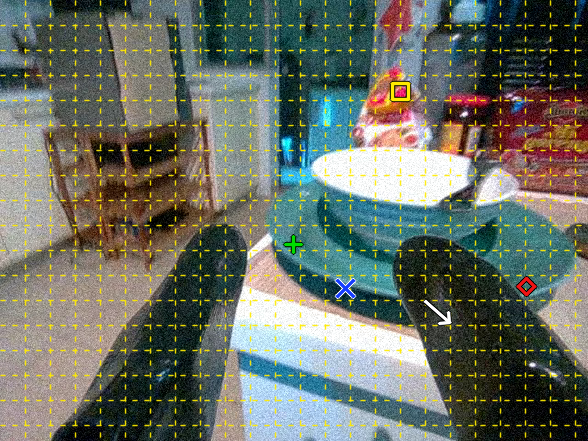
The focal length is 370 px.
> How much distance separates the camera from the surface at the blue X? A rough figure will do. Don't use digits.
twenty-eight centimetres
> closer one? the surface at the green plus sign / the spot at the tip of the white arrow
the spot at the tip of the white arrow
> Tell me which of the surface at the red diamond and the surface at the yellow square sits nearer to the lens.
the surface at the red diamond
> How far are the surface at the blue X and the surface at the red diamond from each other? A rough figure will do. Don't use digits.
twelve centimetres
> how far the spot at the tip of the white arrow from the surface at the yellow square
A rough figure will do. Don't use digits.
fifty centimetres
